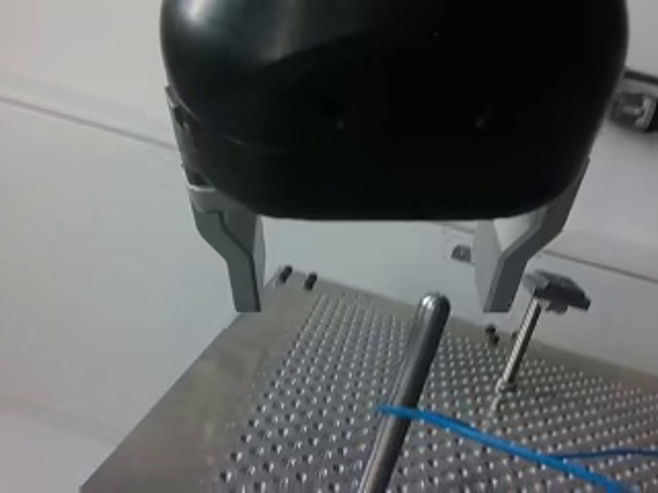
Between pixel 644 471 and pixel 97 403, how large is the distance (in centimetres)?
118.8

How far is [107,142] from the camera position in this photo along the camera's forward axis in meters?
1.241

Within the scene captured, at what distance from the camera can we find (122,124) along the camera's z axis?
1.242 metres

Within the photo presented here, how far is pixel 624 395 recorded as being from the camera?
624 millimetres

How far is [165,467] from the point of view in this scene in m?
0.337

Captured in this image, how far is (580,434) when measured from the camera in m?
0.512

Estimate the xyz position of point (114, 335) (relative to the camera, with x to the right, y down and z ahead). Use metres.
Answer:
(-0.461, 0.192, 1.336)

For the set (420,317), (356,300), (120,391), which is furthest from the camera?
(120,391)

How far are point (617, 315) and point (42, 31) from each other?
1307mm

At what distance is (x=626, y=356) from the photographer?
3.794 ft

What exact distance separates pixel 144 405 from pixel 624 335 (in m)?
0.985

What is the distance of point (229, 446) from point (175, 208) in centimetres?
92.8

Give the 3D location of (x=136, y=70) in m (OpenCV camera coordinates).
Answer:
(-0.407, -0.372, 1.338)

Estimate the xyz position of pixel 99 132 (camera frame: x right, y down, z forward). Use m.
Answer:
(-0.452, -0.225, 1.240)

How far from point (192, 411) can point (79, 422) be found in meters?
1.147

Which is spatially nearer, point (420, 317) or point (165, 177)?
point (420, 317)

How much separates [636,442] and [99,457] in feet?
3.744

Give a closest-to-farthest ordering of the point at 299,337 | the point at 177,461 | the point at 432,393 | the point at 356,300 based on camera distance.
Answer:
the point at 177,461 < the point at 432,393 < the point at 299,337 < the point at 356,300

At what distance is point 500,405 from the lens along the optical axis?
525mm

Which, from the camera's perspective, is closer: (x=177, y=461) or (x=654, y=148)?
(x=177, y=461)

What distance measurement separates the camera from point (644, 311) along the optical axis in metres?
1.136

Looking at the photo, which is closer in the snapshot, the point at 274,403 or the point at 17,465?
the point at 274,403

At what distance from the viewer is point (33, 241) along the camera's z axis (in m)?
1.315
